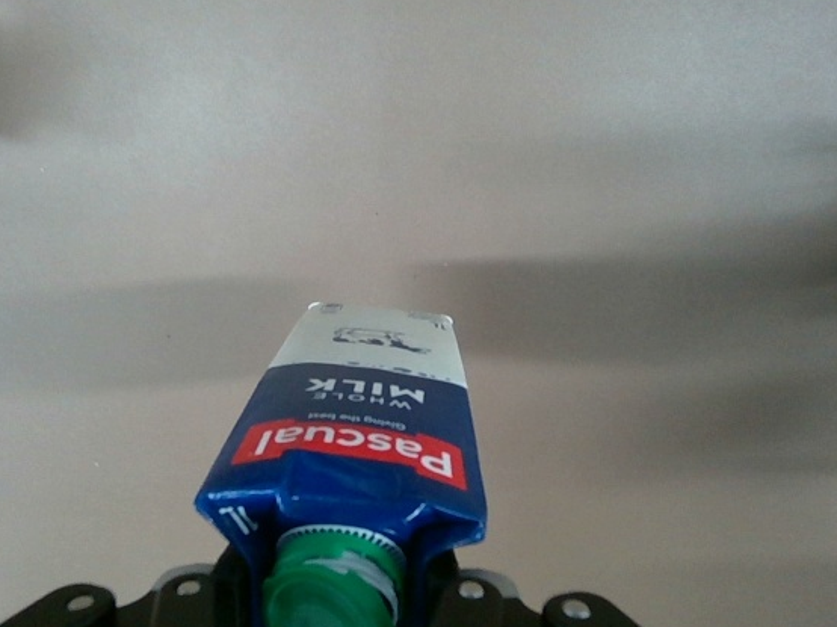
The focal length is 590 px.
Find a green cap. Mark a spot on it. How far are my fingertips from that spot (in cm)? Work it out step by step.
Where the fingertips would meet: pixel (345, 561), depth ~ 16.4 cm
Green cap: pixel (333, 589), depth ~ 11.7 cm
Ahead = object depth - fingertip depth = 11.7 - 16.4 = -4.7 cm
Right of the fingertips ~ 0.0 cm
Down from the fingertips ~ -1.2 cm
Distance = sqrt(ahead**2 + right**2 + down**2) = sqrt((-4.7)**2 + 0.0**2 + (-1.2)**2) = 4.9 cm
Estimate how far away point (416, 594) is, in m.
0.129
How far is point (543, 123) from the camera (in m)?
0.428
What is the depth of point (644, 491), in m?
0.530
